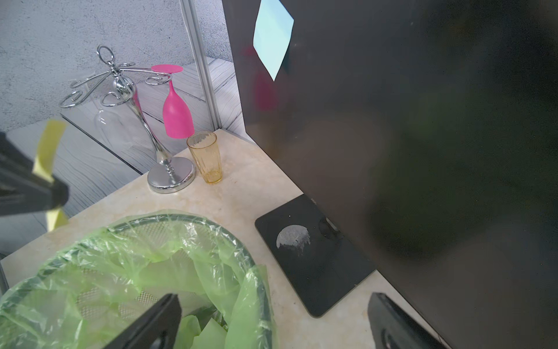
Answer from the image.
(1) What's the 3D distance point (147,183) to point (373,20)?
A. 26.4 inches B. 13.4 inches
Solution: A.
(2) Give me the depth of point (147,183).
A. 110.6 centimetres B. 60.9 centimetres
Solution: B.
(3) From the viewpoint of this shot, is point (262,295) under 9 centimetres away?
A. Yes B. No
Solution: B.
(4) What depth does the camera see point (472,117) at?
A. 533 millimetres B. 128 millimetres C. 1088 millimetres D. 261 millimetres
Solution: B.
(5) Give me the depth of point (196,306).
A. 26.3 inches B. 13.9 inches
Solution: B.
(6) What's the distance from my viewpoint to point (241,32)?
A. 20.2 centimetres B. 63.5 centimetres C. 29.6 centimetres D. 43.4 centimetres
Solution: C.
